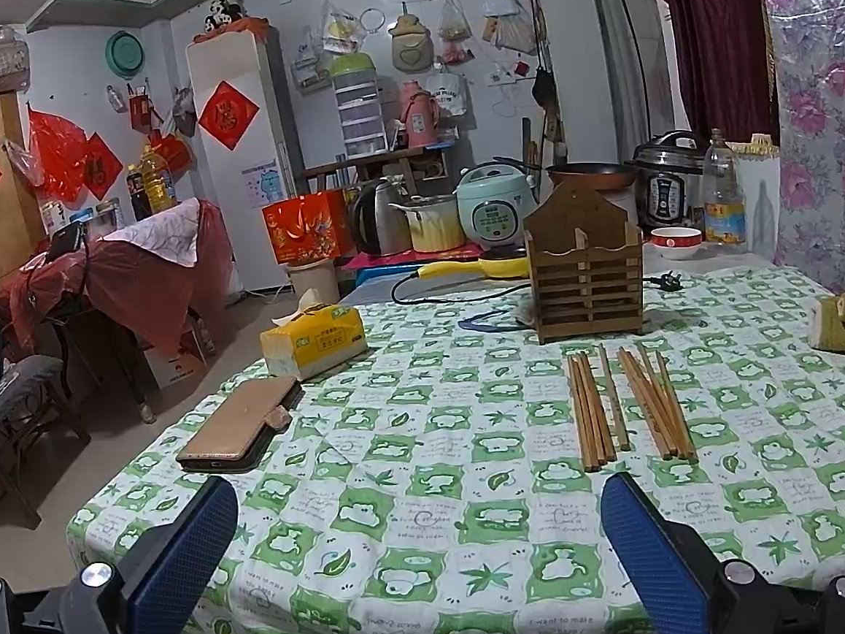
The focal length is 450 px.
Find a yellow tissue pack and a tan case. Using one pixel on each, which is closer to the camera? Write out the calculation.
Yellow tissue pack: pixel (319, 338), depth ≈ 56.5 cm
Tan case: pixel (243, 424), depth ≈ 43.3 cm
Comparison: 43.3 < 56.5
Closer to the camera: tan case
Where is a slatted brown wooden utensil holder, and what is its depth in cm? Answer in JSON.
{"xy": [584, 245], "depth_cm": 51.2}
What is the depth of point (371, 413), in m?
0.46
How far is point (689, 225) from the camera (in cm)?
99.2
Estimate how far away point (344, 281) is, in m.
2.29
